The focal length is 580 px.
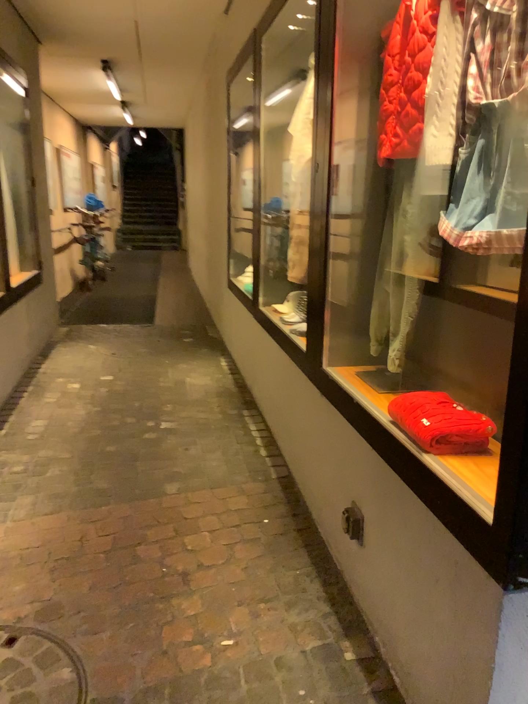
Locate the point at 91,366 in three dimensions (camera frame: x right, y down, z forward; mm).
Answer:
(-1291, 161, 4379)

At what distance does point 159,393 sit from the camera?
151 inches

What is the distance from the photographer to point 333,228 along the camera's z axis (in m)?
2.10

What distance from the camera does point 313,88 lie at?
208cm

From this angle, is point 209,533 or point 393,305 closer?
point 393,305

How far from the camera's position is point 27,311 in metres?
4.40

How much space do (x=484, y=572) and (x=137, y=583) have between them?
4.15 ft

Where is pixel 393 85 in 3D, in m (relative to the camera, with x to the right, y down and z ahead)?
(0.38, -0.75, 1.69)

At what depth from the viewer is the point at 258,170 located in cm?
347

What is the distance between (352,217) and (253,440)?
1496 millimetres

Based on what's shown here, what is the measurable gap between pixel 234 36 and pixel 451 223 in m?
3.37

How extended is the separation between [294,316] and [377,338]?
595 millimetres

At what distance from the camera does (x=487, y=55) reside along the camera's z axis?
139cm

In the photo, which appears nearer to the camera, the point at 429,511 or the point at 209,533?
the point at 429,511

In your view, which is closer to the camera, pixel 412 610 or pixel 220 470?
pixel 412 610

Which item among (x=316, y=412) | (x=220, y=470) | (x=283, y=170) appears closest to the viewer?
(x=316, y=412)

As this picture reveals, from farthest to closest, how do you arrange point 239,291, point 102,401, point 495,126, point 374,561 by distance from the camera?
point 239,291 → point 102,401 → point 374,561 → point 495,126

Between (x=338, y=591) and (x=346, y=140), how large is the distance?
1.53m

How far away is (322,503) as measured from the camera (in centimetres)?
213

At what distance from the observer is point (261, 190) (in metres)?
3.44

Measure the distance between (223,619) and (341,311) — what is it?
1117 millimetres

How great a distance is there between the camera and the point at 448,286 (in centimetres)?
174

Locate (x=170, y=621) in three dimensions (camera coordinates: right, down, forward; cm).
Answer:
(-28, 85, 180)
